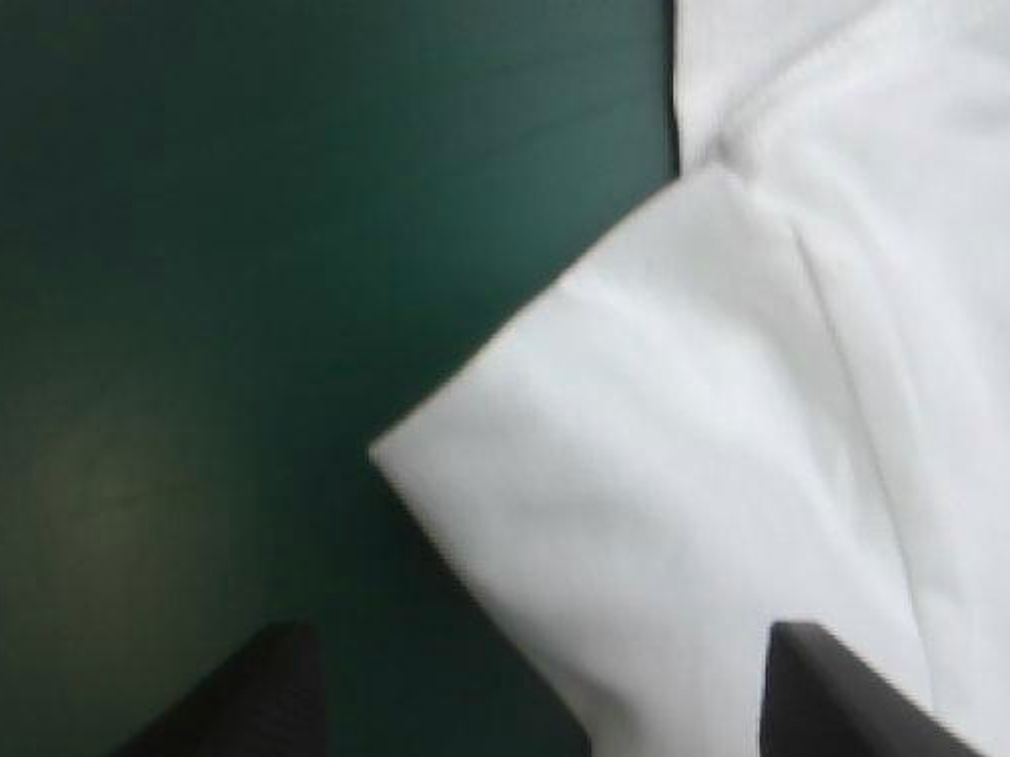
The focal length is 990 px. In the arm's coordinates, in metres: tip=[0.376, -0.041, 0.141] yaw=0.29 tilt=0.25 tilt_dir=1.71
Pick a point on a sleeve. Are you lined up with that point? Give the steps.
Sleeve: at (640, 475)
Spot straight below the gripper: (536, 571)
Gap right in the picture ≈ 0.020 m
Gap up in the picture ≈ 0.017 m
Picture right, in the arm's axes = (cos(yaw), sin(yaw)) = (cos(0.29), sin(0.29)) = (0.958, 0.286)
Picture up, in the arm's axes = (-sin(yaw), cos(yaw)) = (-0.286, 0.958)
Move = gap right × picture right + gap up × picture up = 0.020 × (0.958, 0.286) + 0.017 × (-0.286, 0.958) = (0.014, 0.022) m
Target = tip + move = (0.376, -0.041) + (0.014, 0.022) = (0.390, -0.019) m
Distance to move = √(0.014² + 0.022²) = 0.026 m
Lined up (within 0.02 m)? 0.026 ≥ 0.02, so no
